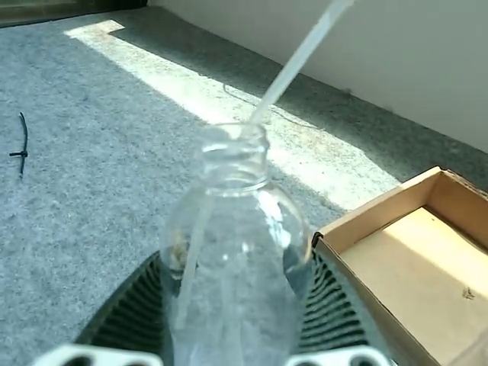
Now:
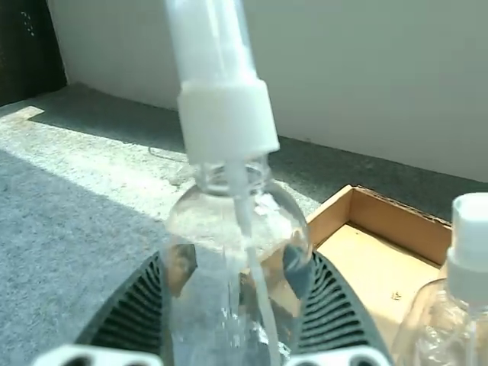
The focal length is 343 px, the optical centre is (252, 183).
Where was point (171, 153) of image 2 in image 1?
[245, 94]
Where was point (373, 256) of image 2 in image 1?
[446, 245]
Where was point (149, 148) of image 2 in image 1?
[224, 85]
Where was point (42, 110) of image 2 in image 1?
[122, 27]
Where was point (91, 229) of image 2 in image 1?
[163, 154]
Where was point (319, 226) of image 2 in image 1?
[394, 204]
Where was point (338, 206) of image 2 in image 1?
[421, 187]
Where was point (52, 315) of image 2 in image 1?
[124, 227]
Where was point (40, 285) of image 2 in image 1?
[114, 197]
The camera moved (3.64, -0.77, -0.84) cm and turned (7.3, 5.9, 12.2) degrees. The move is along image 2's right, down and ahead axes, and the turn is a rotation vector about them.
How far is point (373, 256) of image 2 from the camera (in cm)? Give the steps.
In image 1: (446, 245)
Lens distortion: small
Corrected for the turn = (446, 245) rotated by (-7.3, -5.9, -12.2) degrees = (419, 248)
Disparity in x = 419 - 373 = 46 px
Pixels from centre = 419 - 252 = 167 px
Depth = (focal length * move right - pixels from centre * move ahead) / disparity = (343 * 3.64 - 167 * (-0.84)) / 46 = (1248.52 - (-140.28)) / 46 = 1388.8 / 46 = 30.2 cm
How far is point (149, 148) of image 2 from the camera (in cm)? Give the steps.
In image 1: (224, 85)
Lens distortion: small
Corrected for the turn = (224, 85) rotated by (-7.3, -5.9, -12.2) degrees = (174, 141)
Disparity in x = 174 - 149 = 25 px
Pixels from centre = 174 - 252 = -78 px
Depth = (focal length * move right - pixels from centre * move ahead) / disparity = (343 * 3.64 - (-78) * (-0.84)) / 25 = (1248.52 - 65.52) / 25 = 1183 / 25 = 47.3 cm
